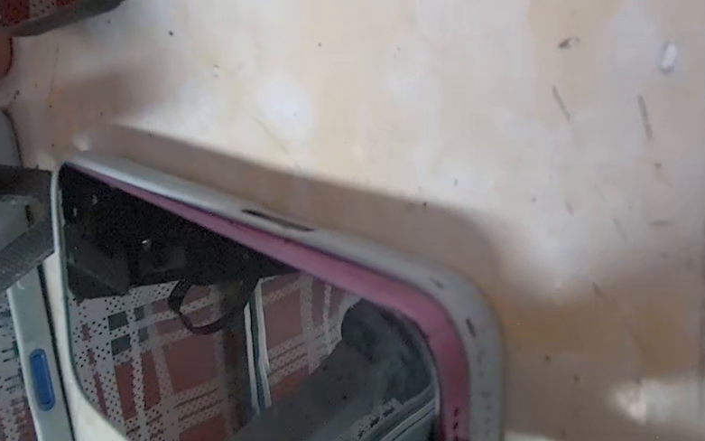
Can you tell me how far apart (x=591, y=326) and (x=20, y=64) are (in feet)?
0.709

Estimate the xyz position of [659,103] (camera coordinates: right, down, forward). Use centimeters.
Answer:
(4.3, -1.5, 7.9)

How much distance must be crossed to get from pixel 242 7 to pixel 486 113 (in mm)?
66

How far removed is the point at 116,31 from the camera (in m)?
0.175

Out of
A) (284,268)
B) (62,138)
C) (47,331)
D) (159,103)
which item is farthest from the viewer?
(47,331)

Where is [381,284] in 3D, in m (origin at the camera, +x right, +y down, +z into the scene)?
(0.006, 0.010, 0.111)

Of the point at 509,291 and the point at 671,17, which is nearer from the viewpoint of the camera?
the point at 671,17

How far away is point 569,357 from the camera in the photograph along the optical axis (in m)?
0.098

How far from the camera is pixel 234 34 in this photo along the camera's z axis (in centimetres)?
13.9

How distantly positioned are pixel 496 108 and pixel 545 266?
25 mm

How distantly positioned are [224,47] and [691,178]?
105mm

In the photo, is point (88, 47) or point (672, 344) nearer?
point (672, 344)

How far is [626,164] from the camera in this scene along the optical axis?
84 mm

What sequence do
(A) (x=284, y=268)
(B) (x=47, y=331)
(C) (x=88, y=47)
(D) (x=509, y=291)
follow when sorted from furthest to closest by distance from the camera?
(B) (x=47, y=331) > (C) (x=88, y=47) > (A) (x=284, y=268) > (D) (x=509, y=291)

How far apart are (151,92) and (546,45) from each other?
116mm

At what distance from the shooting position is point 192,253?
15.0 cm

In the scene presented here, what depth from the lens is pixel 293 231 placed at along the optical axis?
0.424 feet

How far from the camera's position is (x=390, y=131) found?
0.371 feet

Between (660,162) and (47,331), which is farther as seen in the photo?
(47,331)

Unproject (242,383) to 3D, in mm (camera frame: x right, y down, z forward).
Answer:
(-24, 34, 149)

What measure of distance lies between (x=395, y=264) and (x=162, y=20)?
9.0cm

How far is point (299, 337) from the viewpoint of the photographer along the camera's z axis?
0.130 metres

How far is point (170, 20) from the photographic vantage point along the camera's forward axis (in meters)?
0.156
